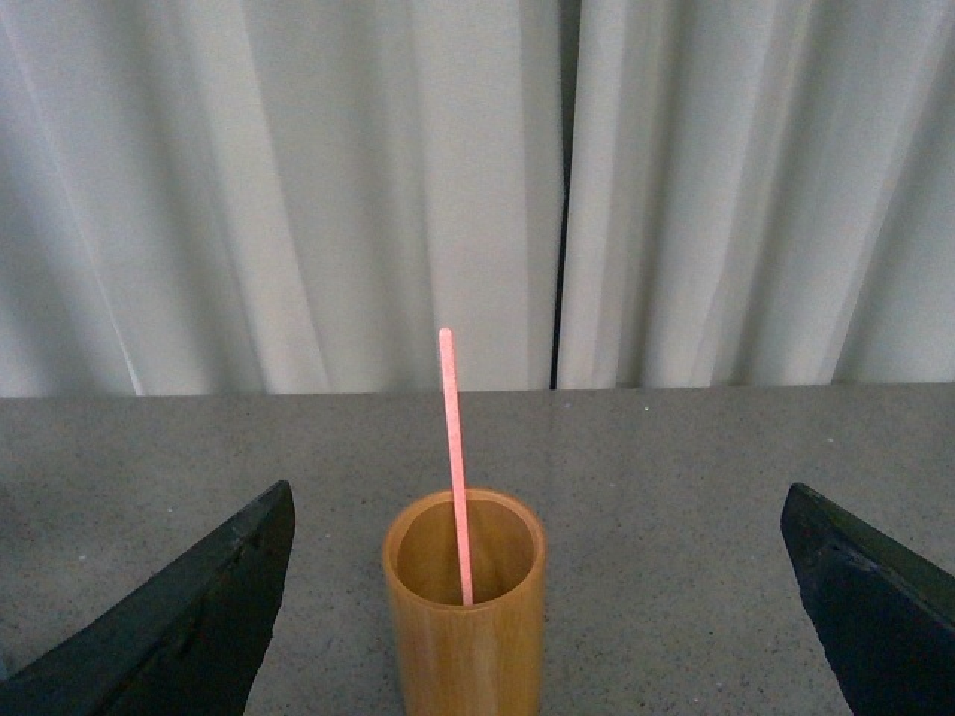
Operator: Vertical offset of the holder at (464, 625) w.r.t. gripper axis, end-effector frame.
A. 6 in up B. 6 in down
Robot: B
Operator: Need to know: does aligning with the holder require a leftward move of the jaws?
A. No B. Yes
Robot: B
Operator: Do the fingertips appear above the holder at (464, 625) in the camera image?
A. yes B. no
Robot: A
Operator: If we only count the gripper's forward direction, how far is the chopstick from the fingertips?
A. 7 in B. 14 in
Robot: A
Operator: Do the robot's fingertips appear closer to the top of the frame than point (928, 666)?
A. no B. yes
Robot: B
